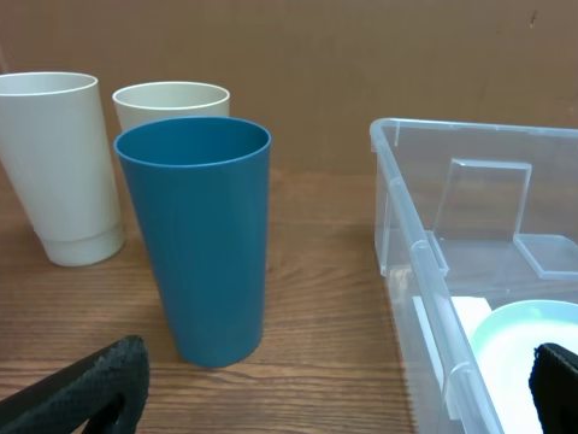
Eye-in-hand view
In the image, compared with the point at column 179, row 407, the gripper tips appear higher.
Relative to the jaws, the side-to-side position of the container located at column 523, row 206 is 21.1cm to the right.
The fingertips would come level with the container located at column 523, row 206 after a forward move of 34.6cm.
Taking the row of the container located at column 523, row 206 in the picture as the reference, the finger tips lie below it.
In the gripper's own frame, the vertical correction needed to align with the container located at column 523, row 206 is 11.7cm down.
